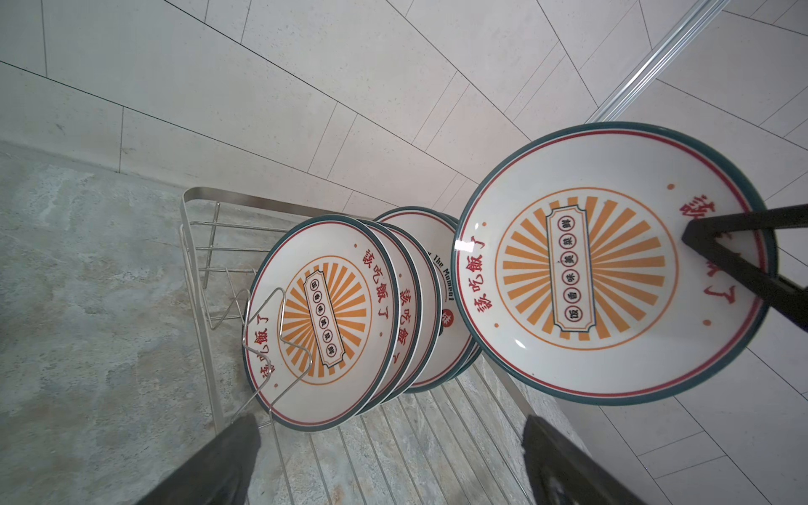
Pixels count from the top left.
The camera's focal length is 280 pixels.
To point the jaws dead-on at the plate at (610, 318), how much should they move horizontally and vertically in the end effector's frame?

Go 173 millimeters right and 42 millimeters down.

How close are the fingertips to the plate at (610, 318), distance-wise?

Distance is 212 millimeters.

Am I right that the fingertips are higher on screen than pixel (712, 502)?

Yes.

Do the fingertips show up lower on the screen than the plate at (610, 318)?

Yes.

